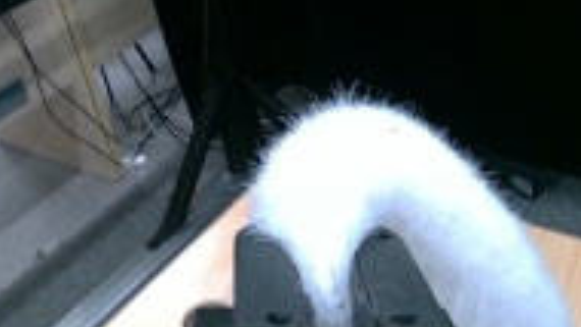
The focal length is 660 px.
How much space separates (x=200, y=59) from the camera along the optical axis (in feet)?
5.223

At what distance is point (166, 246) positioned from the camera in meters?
1.584

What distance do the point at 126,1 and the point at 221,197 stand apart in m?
0.569

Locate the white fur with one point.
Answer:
[392,172]

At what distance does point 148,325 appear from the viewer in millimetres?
593

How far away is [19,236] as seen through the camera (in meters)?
1.666

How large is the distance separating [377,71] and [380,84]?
34mm

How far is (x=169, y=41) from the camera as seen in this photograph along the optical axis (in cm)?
158.0

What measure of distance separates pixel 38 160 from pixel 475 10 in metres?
1.290

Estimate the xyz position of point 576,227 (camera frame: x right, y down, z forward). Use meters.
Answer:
(0.631, 0.146, 1.506)

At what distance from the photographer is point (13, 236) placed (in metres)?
1.668

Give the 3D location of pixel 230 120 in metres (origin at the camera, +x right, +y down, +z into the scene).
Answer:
(-0.149, -0.102, 1.648)

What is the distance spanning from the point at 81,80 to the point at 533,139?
1109 millimetres

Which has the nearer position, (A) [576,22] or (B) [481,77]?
(A) [576,22]

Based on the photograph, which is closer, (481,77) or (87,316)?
(87,316)

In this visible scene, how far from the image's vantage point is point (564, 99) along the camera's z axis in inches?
58.40

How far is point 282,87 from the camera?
189.5 centimetres

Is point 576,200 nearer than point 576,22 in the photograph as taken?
No
